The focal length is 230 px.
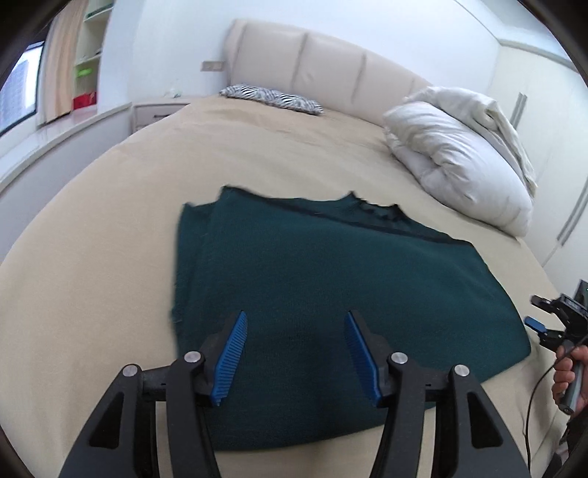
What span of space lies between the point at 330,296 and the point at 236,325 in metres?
0.113

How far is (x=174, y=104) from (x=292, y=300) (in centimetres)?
158.0

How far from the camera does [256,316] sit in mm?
162

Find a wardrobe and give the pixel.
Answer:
[544, 110]

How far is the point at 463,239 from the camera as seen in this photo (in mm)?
397

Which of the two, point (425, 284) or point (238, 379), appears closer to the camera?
point (238, 379)

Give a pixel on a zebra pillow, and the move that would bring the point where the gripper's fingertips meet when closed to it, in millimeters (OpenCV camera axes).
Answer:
(272, 97), offset (-121, -903, 905)

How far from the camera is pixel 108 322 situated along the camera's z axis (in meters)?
0.122

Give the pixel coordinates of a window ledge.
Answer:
[55, 132]

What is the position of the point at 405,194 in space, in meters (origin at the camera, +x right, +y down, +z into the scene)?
(0.264, -0.138, 0.475)

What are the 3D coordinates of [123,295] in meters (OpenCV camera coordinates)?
(-0.139, 0.034, 0.142)

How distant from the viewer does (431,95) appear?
22.27 inches

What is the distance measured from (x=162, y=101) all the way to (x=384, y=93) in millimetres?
1599

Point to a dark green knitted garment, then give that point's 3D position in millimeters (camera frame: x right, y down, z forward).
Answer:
(331, 287), at (34, 31, 203)

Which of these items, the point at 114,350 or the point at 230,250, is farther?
the point at 230,250

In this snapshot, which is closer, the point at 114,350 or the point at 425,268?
the point at 114,350

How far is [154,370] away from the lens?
67mm

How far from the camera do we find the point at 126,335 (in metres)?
0.121

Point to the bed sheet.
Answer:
(92, 294)

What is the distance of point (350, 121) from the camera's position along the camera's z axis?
1.190 meters

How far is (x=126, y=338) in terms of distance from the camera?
12.0 centimetres

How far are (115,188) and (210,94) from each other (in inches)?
63.72
